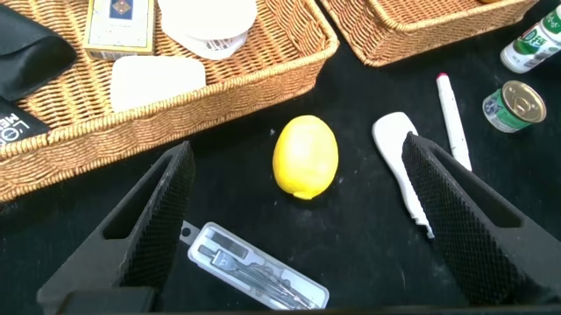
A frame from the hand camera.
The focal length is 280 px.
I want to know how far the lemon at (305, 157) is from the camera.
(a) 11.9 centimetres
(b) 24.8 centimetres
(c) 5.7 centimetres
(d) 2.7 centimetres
b
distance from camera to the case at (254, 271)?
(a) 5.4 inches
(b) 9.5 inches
b
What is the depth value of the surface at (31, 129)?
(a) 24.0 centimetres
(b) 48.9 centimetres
a
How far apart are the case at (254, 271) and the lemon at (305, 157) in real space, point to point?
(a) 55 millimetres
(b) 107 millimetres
b
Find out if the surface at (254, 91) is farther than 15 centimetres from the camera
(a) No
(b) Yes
b
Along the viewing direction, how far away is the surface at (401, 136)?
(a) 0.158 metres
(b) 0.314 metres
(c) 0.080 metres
b
